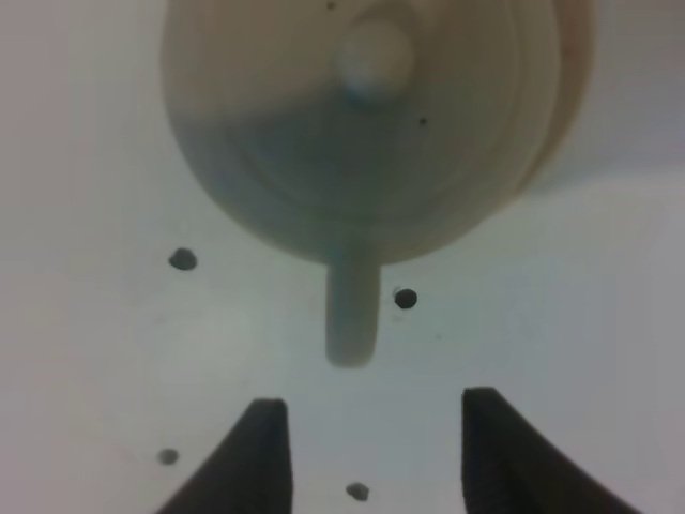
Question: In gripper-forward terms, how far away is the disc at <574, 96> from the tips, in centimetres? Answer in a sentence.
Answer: The fingertips would come level with the disc at <574, 96> after a forward move of 9.4 cm.

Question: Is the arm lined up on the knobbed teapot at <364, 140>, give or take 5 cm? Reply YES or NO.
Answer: YES.

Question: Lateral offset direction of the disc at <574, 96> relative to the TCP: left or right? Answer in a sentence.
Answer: For alignment with the disc at <574, 96>, the direction of travel is right.

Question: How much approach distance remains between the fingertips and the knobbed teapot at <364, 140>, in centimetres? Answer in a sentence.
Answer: In the pointing direction, the distance still to close between the jaws and the knobbed teapot at <364, 140> is 9.1 cm.

